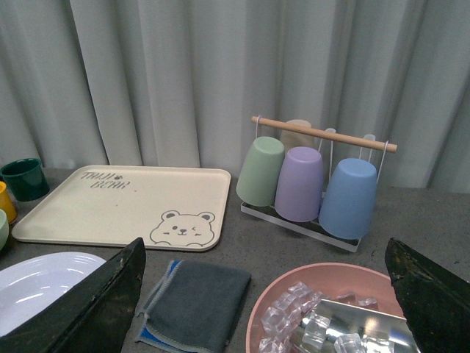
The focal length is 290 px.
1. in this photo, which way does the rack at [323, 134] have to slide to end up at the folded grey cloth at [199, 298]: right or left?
left
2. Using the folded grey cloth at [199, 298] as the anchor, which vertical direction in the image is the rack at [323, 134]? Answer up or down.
up
